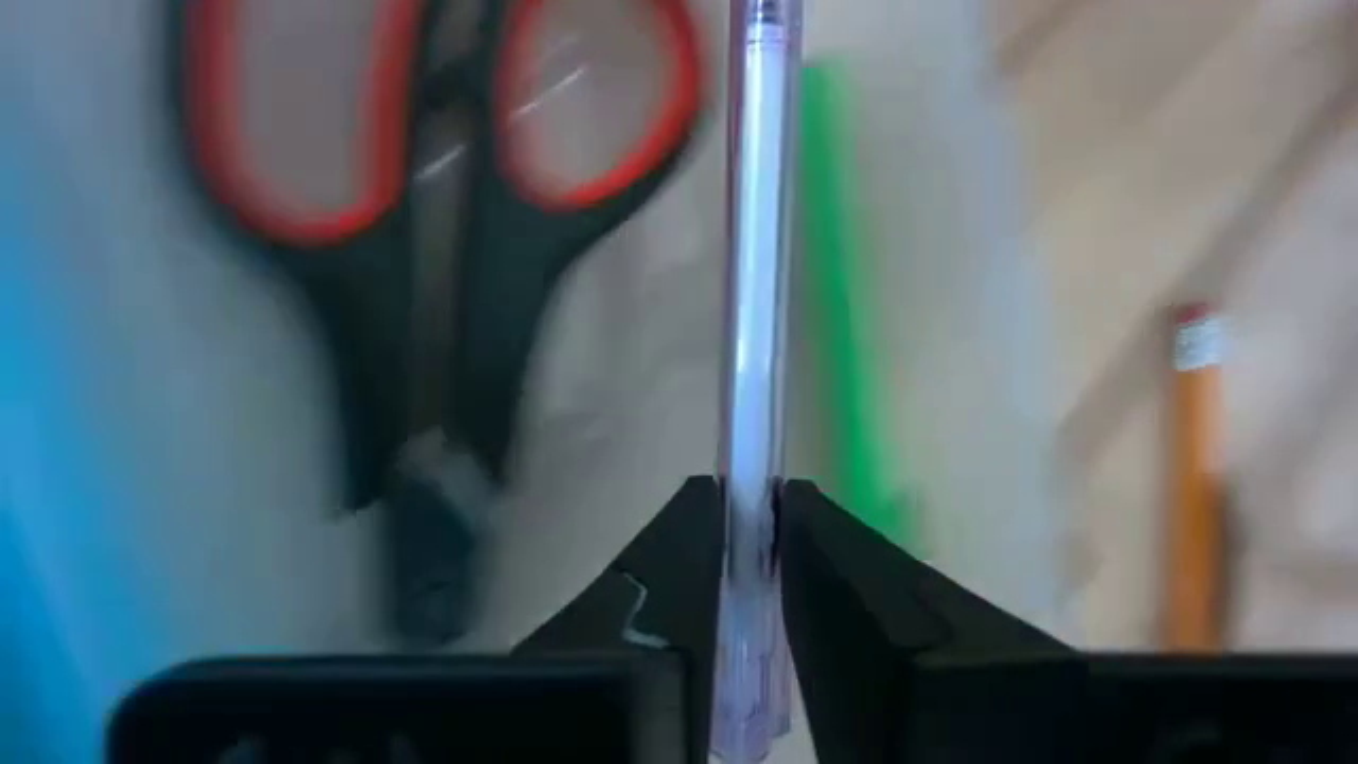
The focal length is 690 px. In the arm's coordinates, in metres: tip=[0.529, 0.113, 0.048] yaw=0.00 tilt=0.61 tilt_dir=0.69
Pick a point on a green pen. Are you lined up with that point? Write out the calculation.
Green pen: at (843, 319)
Where the gripper would land if lowered vertically: (676, 492)
Offset right in the picture ≈ 0.037 m
Offset up in the picture ≈ 0.035 m
Picture right, in the arm's axes = (cos(yaw), sin(yaw)) = (cos(0.00), sin(0.00)) = (1.000, 0.000)
Picture up, in the arm's axes = (-sin(yaw), cos(yaw)) = (0.000, 1.000)
Move = offset right × picture right + offset up × picture up = 0.037 × (1.000, 0.000) + 0.035 × (0.000, 1.000) = (0.037, 0.035) m
Goal = tip + move = (0.529, 0.113) + (0.037, 0.035) = (0.566, 0.148) m
Length of the move = √(0.037² + 0.035²) = 0.051 m
Lined up (within 0.02 m)? 0.051 ≥ 0.02, so no
